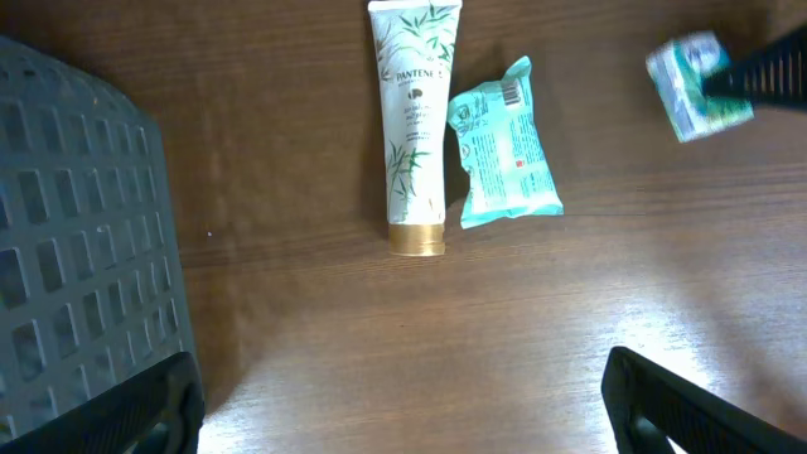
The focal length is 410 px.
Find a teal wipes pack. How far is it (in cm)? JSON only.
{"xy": [513, 193], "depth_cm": 33.4}
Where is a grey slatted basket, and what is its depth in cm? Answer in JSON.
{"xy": [93, 307], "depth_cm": 24.2}
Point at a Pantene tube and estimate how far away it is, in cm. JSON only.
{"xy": [412, 23], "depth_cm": 32.8}
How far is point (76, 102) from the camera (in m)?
0.24
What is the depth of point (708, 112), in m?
0.32
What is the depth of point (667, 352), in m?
0.40
